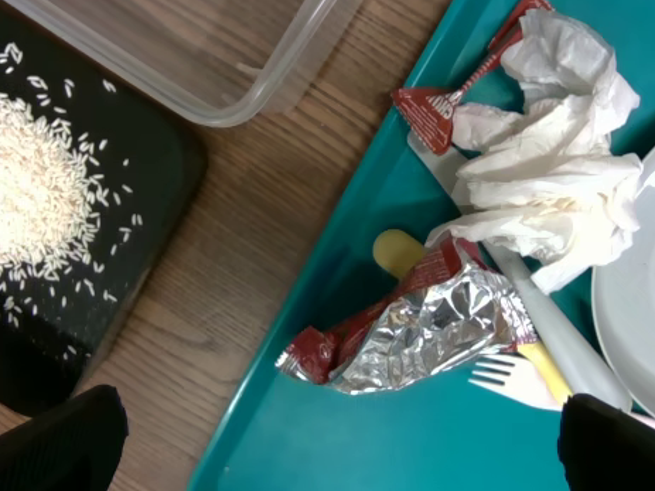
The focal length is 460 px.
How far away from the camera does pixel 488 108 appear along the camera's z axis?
0.21 meters

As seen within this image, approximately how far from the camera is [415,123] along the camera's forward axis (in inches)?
8.20

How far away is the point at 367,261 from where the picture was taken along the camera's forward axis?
9.86 inches

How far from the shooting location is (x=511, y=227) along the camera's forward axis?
187mm

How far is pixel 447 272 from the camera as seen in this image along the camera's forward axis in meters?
0.18

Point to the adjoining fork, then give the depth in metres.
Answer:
(500, 374), 0.245 metres

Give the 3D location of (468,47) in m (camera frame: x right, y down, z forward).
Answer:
(0.069, -0.096, 0.221)

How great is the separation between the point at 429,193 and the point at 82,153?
19.3cm

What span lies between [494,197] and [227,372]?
18.7 cm

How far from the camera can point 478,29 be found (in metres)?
0.22

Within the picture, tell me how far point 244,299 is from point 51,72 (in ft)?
0.53

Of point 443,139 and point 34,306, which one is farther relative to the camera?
point 34,306

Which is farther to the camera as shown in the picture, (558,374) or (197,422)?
(197,422)

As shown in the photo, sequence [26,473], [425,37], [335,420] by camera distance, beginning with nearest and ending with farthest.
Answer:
[26,473] → [425,37] → [335,420]

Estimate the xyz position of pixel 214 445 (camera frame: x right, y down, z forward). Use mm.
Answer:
(-67, 119, 275)

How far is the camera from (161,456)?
30.0 centimetres

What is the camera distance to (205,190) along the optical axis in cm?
25.9

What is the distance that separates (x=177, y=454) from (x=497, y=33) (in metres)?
0.31
